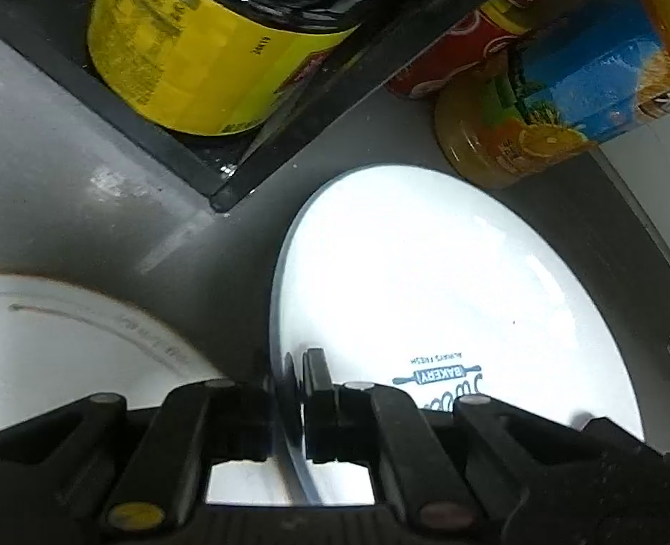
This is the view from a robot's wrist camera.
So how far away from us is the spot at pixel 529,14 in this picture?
244 mm
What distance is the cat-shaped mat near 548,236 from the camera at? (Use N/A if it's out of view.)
N/A
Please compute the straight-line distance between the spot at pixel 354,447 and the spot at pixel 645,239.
395 mm
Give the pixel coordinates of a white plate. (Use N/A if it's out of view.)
447,302
